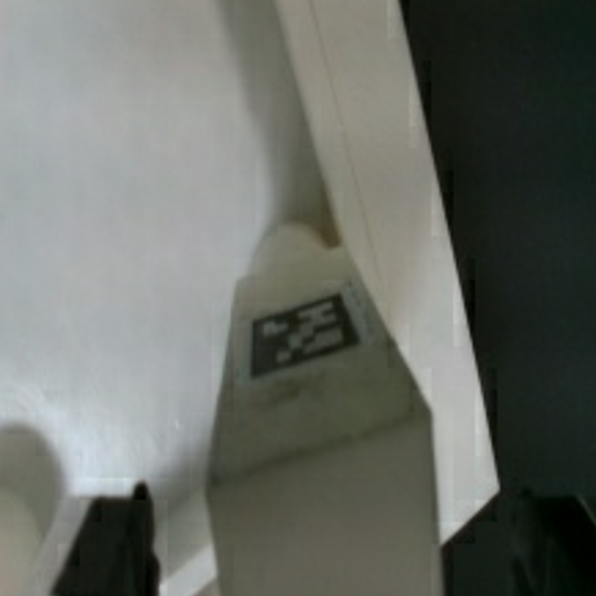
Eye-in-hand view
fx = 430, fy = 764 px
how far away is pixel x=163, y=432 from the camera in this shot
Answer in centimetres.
Roughly 15 cm.

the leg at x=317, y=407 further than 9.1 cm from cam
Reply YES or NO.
NO.

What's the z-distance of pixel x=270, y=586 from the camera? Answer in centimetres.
Roughly 6 cm.

